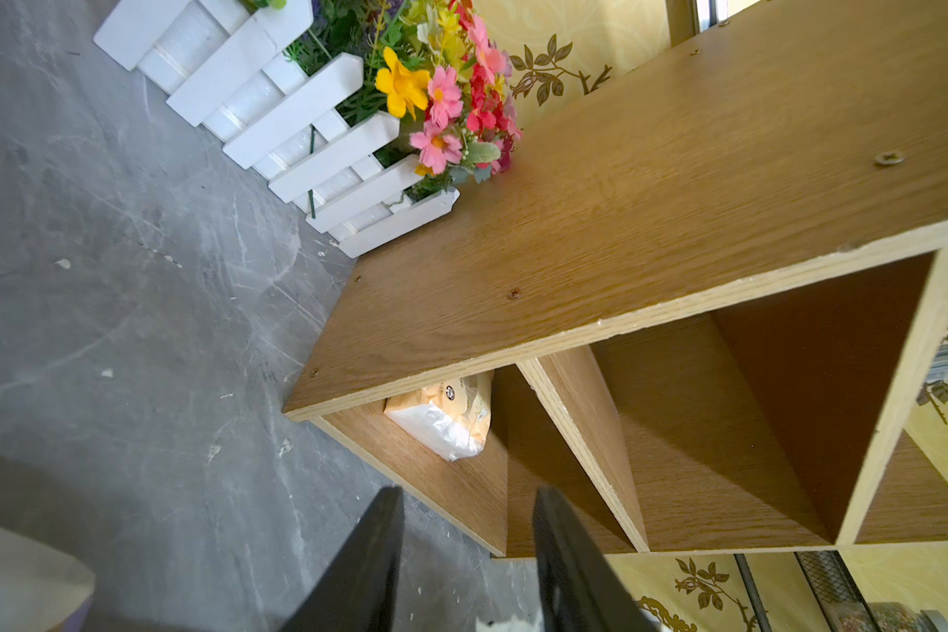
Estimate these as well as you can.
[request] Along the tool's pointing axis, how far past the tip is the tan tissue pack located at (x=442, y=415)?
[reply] roughly 150 millimeters
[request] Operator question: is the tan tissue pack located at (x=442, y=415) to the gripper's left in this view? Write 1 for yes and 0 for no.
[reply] 1
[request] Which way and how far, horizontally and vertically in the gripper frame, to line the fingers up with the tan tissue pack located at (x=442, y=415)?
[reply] left: 16 millimeters; down: 110 millimeters
